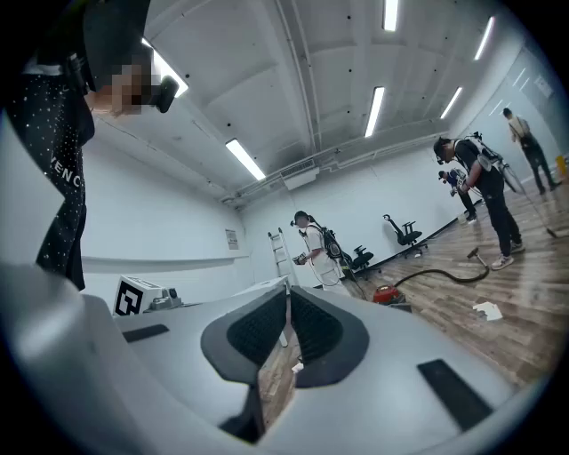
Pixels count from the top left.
- measured depth of the spot at (241, 203): 4.48 meters
- camera depth of the spot at (221, 192): 3.52 meters
- range to the spot at (380, 277): 2.40 meters
- the spot at (241, 203) distance from the spot at (222, 111): 2.96 meters
- distance camera to the spot at (303, 176): 3.63 meters
- dist the spot at (362, 242) to the spot at (380, 277): 1.24 meters
- the spot at (362, 242) camera depth: 3.45 meters
